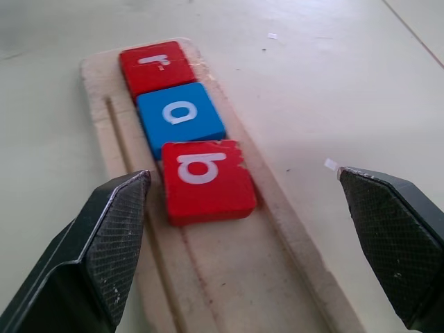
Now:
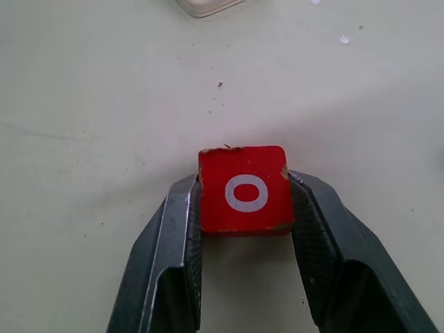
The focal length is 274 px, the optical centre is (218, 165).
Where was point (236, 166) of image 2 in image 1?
moved
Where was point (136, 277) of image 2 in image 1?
on the gripper
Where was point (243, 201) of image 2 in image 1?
moved
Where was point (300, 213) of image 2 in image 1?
on the gripper
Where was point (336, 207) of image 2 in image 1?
on the gripper
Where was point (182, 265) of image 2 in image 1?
on the gripper
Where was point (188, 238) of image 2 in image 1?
on the gripper
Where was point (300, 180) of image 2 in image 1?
on the gripper
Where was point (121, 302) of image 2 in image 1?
on the gripper
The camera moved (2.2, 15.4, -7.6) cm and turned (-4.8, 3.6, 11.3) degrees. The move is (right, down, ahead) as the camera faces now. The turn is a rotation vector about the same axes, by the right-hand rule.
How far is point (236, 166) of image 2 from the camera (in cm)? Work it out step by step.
Match in image 1: it moved, so can't triangulate
Estimated depth ≈ 9.7 cm
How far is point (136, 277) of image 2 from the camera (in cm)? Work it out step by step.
Match in image 1: it moves with the camera, so can't triangulate
Estimated depth ≈ 5.9 cm
